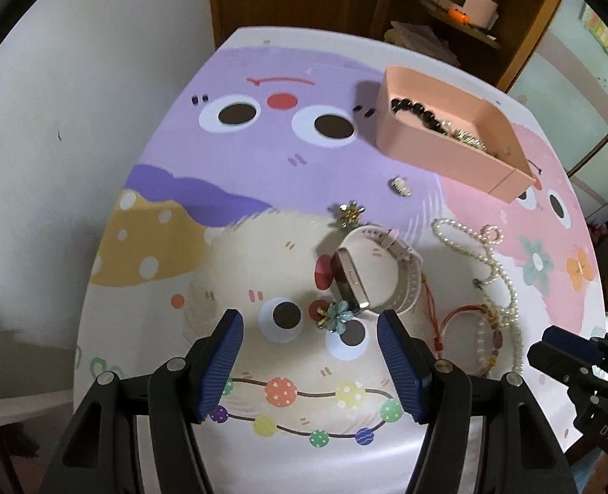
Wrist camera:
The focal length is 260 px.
[request] What is the depth value of the small flower clip at column 339, row 316 in meters? Use a full sentence.
[reply] The range from the camera to the small flower clip at column 339, row 316 is 0.153 meters.
[request] Is it the case that point column 436, row 287 lies farther from the camera than point column 231, row 58? Write 1 for yes and 0 for no.
[reply] 0
[request] The pale pink watch at column 375, row 271 is less than 0.1 meters from camera, true? Write 1 for yes and 0 for no.
[reply] 0
[request] Depth of point column 335, row 33 from the viewer in meters? Use a full sentence.
[reply] Point column 335, row 33 has a depth from the camera of 0.348 meters.
[request] When you look at this photo, can you tell me which of the two, point column 200, row 99 or point column 143, row 130, is positioned farther away from the camera that took it? Use a full sentence.
[reply] Out of point column 200, row 99 and point column 143, row 130, the one further from the camera is point column 143, row 130.
[request] I'm wondering how far the small flower clip at column 339, row 316 is from point column 436, row 287. Measure in meters. Use a full sentence.
[reply] Taking depth into account, point column 436, row 287 and the small flower clip at column 339, row 316 are 0.087 meters apart.
[request] Let me know the depth of point column 508, row 131. Measure in meters. Use a full sentence.
[reply] From the viewpoint of this photo, point column 508, row 131 is 0.220 meters away.
[request] Please tell me the depth of point column 404, row 168 as seen from the camera. Measure in meters. Tell me briefly.
[reply] The depth of point column 404, row 168 is 0.224 meters.
